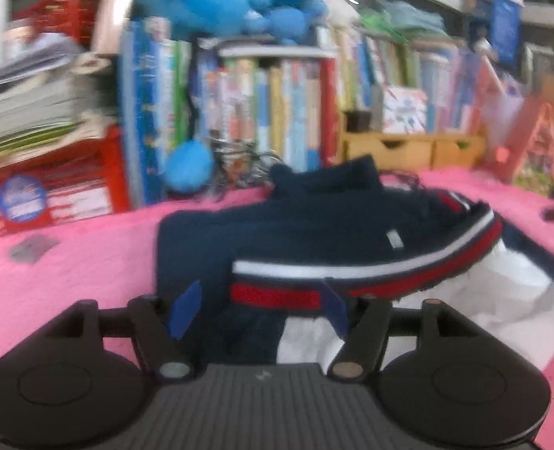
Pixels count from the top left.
- how far is pixel (513, 261) from pixel (92, 125) in real life
Answer in inches. Digits only.
= 19.0
- Is it more than 30 in from the camera to pixel (502, 198)? Answer yes or no.
= no
- What distance separates pixel (298, 6) from the camera in inches? Digits only.
= 16.1
